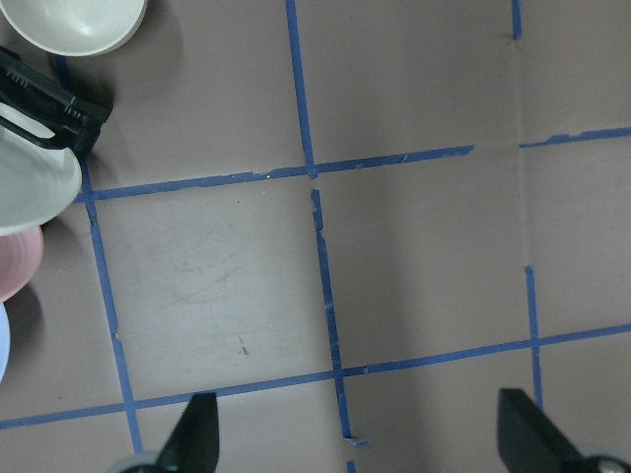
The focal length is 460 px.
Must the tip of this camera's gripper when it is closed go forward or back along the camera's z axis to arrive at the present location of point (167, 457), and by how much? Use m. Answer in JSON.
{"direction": "back", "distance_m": 0.049}

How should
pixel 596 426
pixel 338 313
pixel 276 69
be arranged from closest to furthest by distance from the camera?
1. pixel 276 69
2. pixel 338 313
3. pixel 596 426

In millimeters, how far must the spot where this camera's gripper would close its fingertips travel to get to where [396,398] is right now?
417

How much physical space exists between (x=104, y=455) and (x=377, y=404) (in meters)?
0.324

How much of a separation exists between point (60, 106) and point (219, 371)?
0.322 meters

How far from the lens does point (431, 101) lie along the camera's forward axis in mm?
503

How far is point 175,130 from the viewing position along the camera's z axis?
0.488m

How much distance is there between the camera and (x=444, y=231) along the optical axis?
0.523 metres

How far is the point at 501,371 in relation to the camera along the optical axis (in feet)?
1.809

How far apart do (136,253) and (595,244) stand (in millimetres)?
528

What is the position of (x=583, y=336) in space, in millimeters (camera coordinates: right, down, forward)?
(321, 119, 554)

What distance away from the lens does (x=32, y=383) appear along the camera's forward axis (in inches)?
20.16

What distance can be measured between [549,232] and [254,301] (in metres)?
0.350

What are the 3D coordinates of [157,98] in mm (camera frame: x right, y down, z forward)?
(-170, -148, 482)

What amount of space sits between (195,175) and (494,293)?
36.7cm

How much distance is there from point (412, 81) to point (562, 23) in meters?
0.178

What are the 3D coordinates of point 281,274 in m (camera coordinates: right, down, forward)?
(-0.041, 0.041, 0.517)

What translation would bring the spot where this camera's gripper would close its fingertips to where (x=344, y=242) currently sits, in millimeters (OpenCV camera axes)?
(17, -52, 357)

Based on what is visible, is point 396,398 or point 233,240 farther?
point 396,398

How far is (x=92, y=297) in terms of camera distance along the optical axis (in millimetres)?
504

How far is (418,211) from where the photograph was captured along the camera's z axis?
1.701ft

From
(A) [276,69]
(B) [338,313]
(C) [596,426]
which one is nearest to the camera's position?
(A) [276,69]

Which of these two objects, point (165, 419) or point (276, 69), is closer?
point (276, 69)

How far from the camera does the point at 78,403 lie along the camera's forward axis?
51.9 centimetres

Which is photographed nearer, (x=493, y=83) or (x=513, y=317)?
(x=493, y=83)

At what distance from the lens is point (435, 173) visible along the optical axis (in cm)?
51.4

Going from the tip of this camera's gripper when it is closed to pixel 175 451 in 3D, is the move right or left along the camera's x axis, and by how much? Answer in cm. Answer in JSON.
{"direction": "left", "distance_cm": 4.8}
